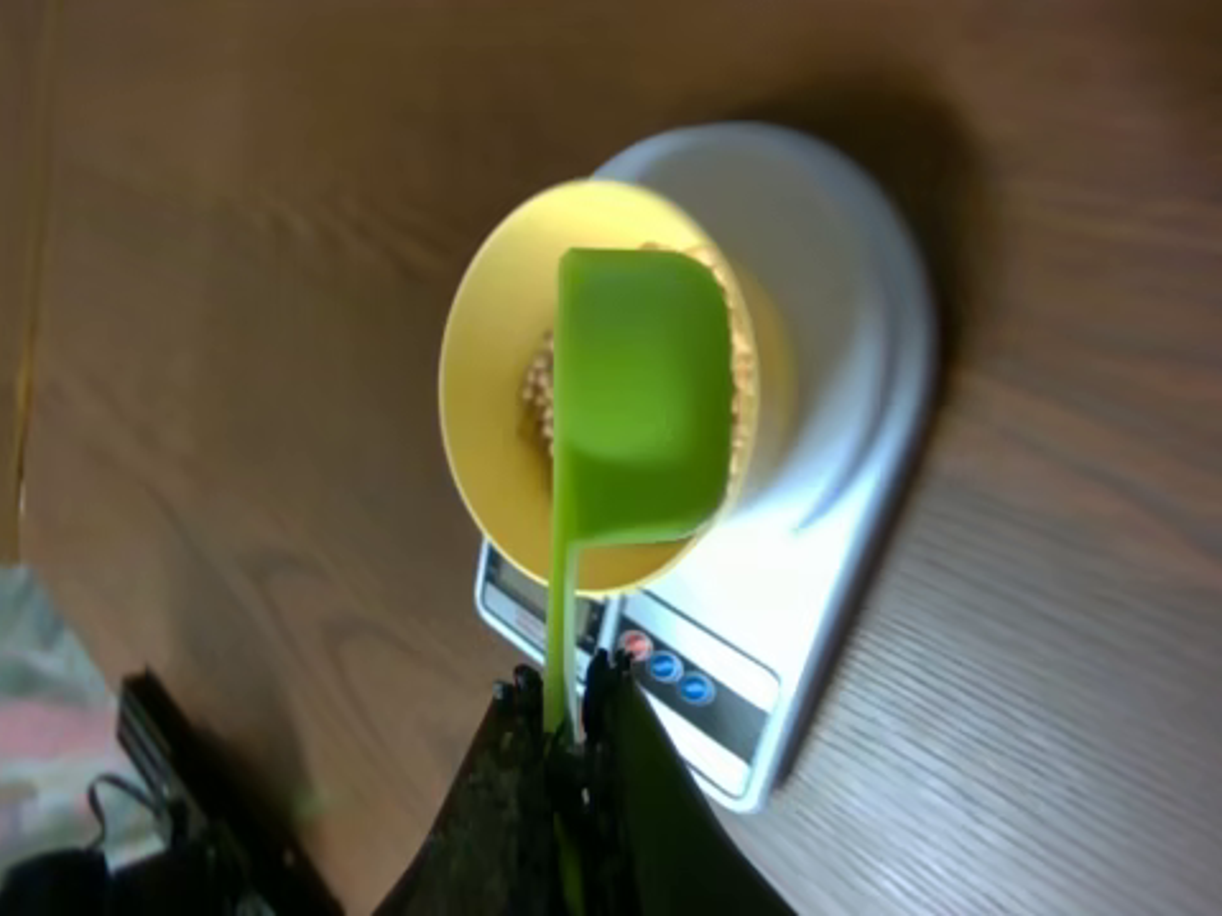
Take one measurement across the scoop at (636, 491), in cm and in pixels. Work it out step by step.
Real size ≈ 2.3 cm
Endpoints: (552, 489), (723, 494)
Size in pixels = √((723 - 552)² + (494 - 489)²) = 171 px
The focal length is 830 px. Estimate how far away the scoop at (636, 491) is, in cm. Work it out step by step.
Depth = focal length · real size / size in pixels = 830 · 2.3 / 171 = 11.2 cm
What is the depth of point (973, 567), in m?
0.25
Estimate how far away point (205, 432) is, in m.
0.58
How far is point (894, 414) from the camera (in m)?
0.24
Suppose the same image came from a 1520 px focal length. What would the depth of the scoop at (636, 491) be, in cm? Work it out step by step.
Depth = focal length · real size / size in pixels = 1520 · 2.3 / 171 = 20.4 cm
